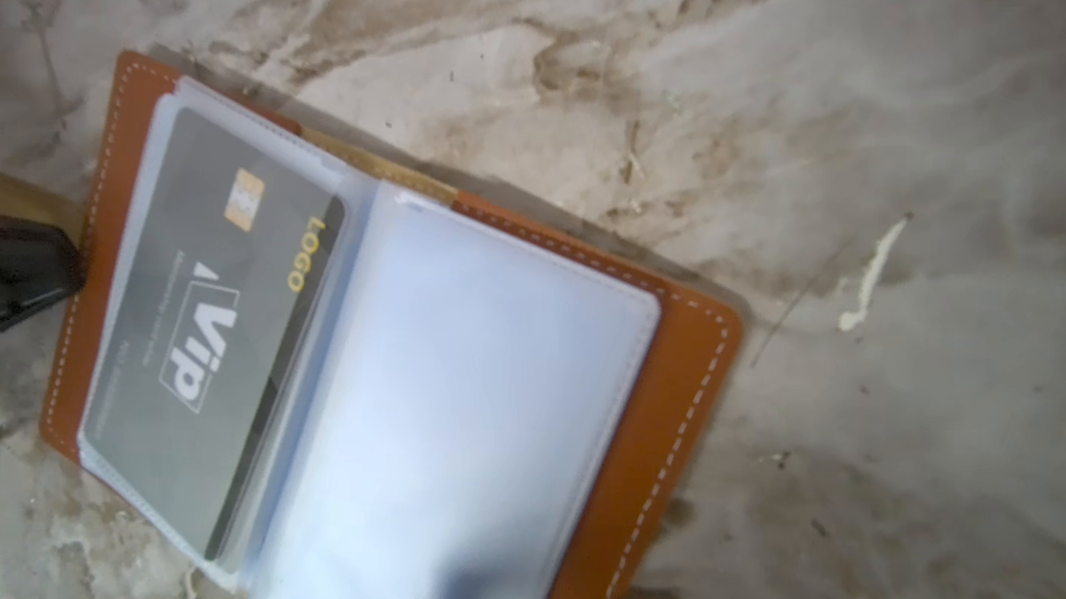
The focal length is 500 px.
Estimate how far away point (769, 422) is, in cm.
8.8
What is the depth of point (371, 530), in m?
0.10
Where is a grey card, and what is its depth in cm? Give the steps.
Position in the image: (243, 225)
Opposite edges: (149, 503), (263, 153)
Apparent size = sqrt((263 - 149)**2 + (503 - 153)**2) = 368 px
Physical size ~ 8.5 cm
Distance = focal length * physical size / apparent size = 500 * 8.5 / 368 = 11.5 cm
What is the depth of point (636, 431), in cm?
8.9
